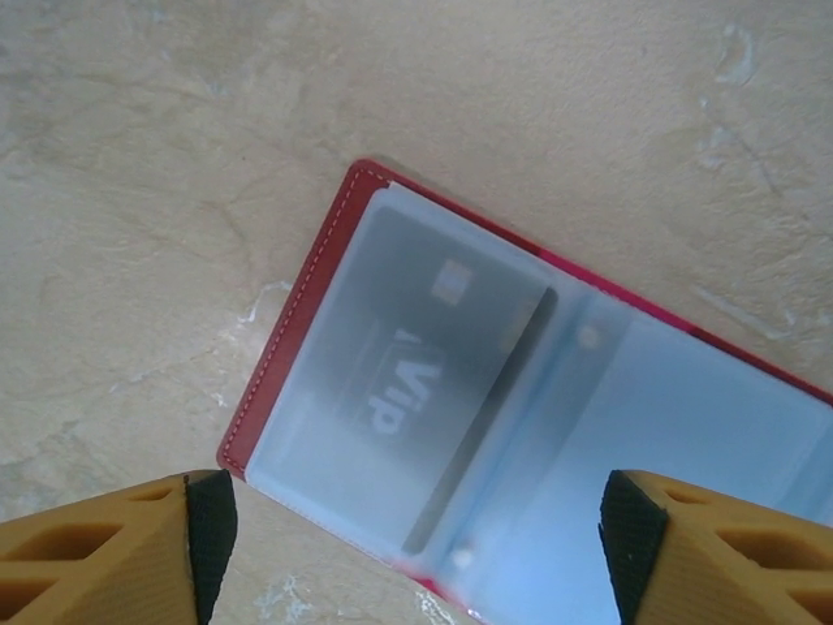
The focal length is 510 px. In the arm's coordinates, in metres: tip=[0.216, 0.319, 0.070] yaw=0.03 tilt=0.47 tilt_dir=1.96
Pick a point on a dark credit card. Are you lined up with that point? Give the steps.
Dark credit card: at (443, 378)
Spot straight below the gripper: (449, 425)
Gap right in the picture ≈ -0.002 m
Gap up in the picture ≈ 0.014 m
Picture right, in the arm's axes = (cos(yaw), sin(yaw)) = (cos(0.03), sin(0.03)) = (1.000, 0.030)
Picture up, in the arm's axes = (-sin(yaw), cos(yaw)) = (-0.030, 1.000)
Move = gap right × picture right + gap up × picture up = -0.002 × (1.000, 0.030) + 0.014 × (-0.030, 1.000) = (-0.002, 0.014) m
Goal = tip + move = (0.216, 0.319) + (-0.002, 0.014) = (0.214, 0.333) m
Length of the move = √((-0.002)² + 0.014²) = 0.014 m
Lined up (within 0.02 m)? 0.014 < 0.02, so yes
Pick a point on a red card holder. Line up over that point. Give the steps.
Red card holder: at (267, 378)
Spot straight below the gripper: (449, 425)
Gap right in the picture ≈ -0.058 m
Gap up in the picture ≈ 0.011 m
Picture right, in the arm's axes = (cos(yaw), sin(yaw)) = (cos(0.03), sin(0.03)) = (1.000, 0.030)
Picture up, in the arm's axes = (-sin(yaw), cos(yaw)) = (-0.030, 1.000)
Move = gap right × picture right + gap up × picture up = -0.058 × (1.000, 0.030) + 0.011 × (-0.030, 1.000) = (-0.058, 0.009) m
Goal = tip + move = (0.216, 0.319) + (-0.058, 0.009) = (0.158, 0.328) m
Length of the move = √((-0.058)² + 0.009²) = 0.059 m
Lined up before the move (within 0.02 m)? 0.059 ≥ 0.02, so no
